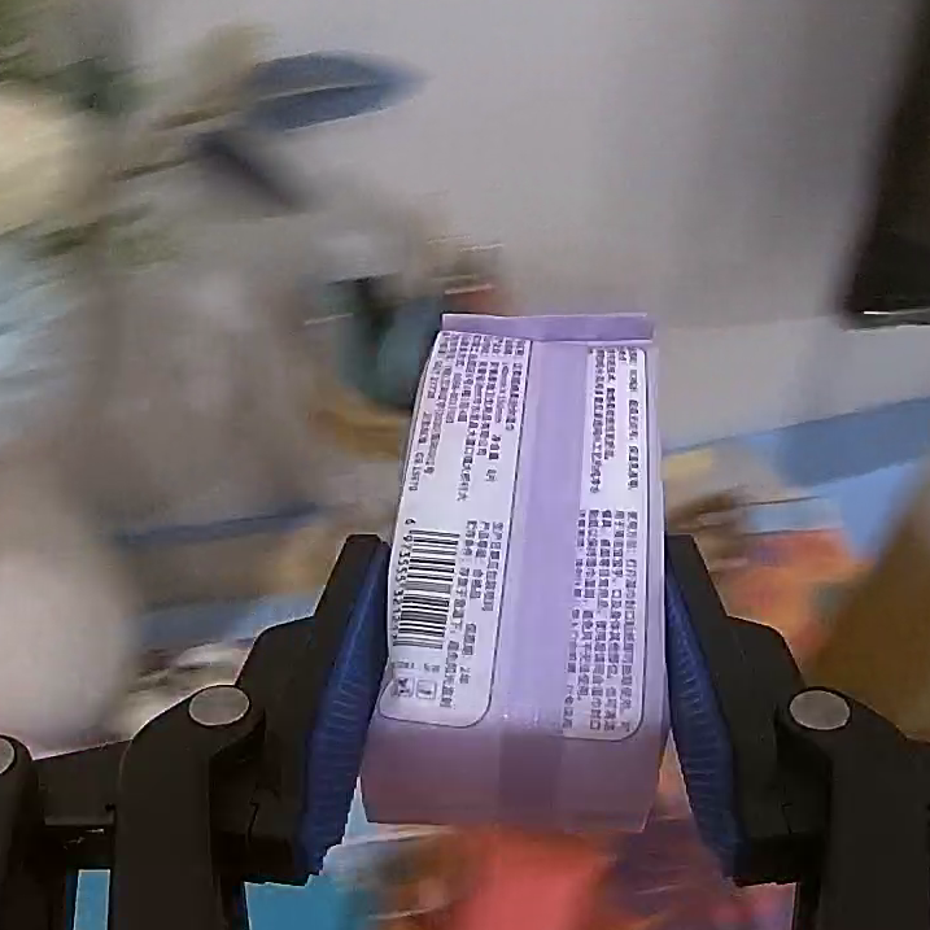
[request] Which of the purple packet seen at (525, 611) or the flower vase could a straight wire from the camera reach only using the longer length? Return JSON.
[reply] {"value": "the flower vase"}
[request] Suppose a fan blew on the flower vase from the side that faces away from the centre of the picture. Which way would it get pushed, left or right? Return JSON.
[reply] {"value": "right"}
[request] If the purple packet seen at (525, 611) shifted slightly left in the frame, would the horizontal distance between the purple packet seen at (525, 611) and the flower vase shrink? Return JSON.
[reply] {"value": "yes"}
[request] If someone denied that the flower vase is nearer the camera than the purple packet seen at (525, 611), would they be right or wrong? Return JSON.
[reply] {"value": "right"}
